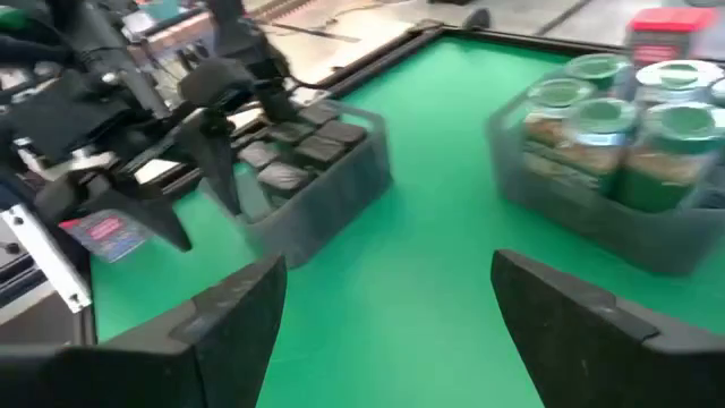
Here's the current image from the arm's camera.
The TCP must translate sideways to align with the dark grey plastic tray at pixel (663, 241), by 207 mm right.
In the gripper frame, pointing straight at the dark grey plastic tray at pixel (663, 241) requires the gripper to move down.
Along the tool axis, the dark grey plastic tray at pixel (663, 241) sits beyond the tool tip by 142 mm.
